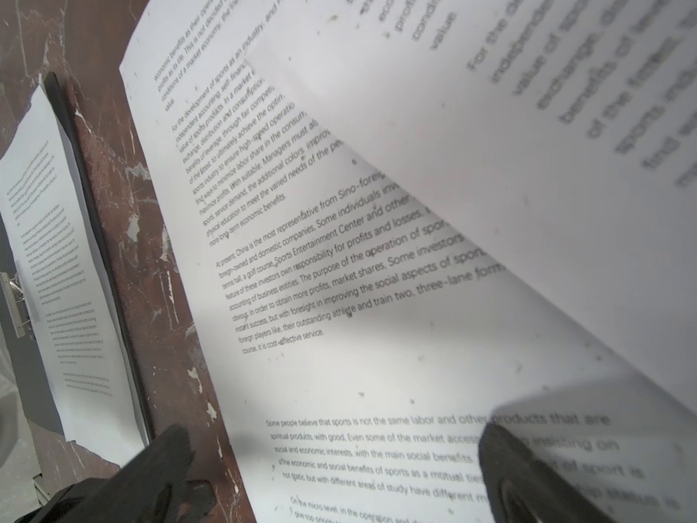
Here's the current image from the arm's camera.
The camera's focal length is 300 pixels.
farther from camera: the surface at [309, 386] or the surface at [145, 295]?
surface at [145, 295]

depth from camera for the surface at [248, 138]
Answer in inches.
5.1

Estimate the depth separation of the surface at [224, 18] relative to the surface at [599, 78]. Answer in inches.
2.1

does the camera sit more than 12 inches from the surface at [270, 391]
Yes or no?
no

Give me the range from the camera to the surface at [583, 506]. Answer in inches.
2.5

